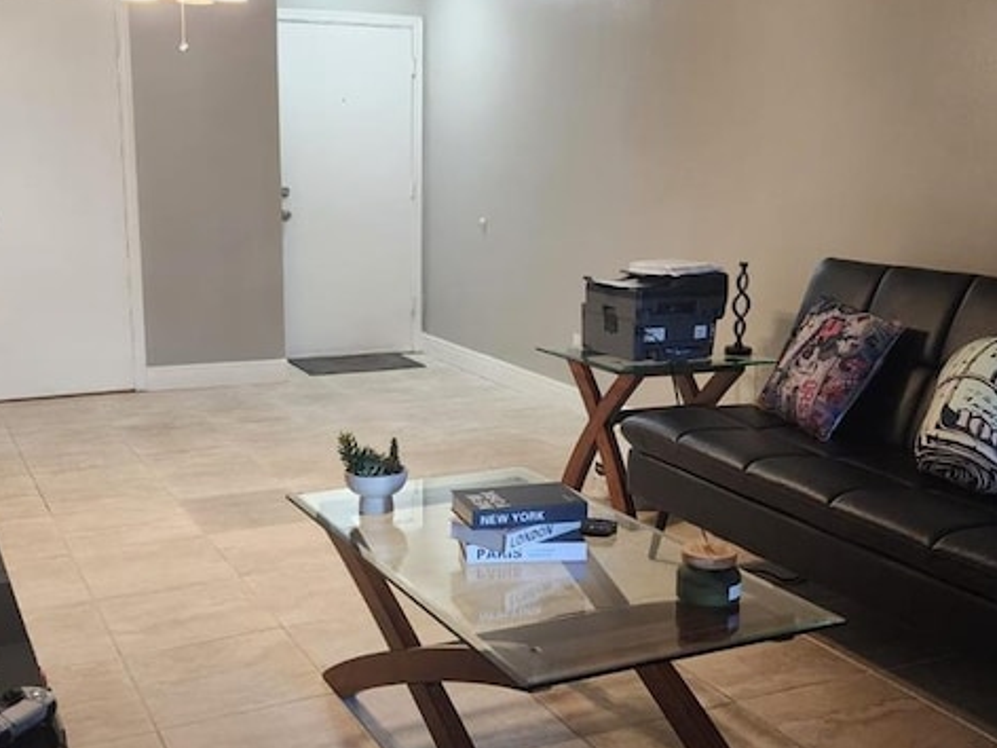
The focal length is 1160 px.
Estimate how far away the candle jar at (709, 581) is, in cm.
218.4
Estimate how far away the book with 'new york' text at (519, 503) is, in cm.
250.2
